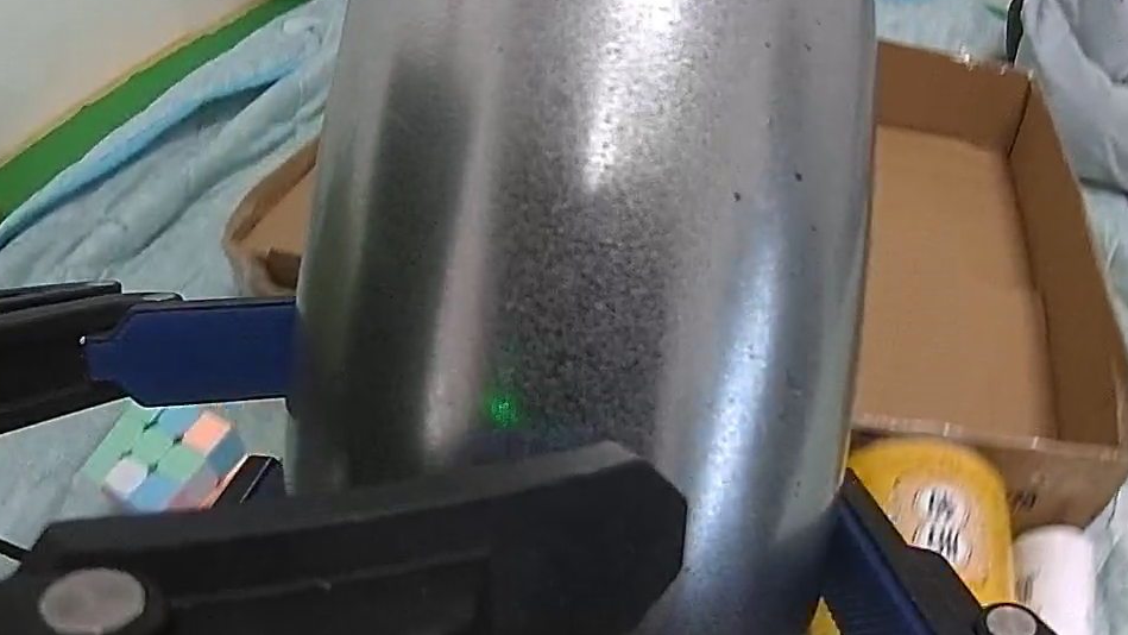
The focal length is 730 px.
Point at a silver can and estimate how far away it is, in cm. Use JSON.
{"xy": [597, 162], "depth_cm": 7.5}
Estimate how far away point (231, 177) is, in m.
0.555
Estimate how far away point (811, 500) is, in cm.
8.3
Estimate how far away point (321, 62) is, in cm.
65.3
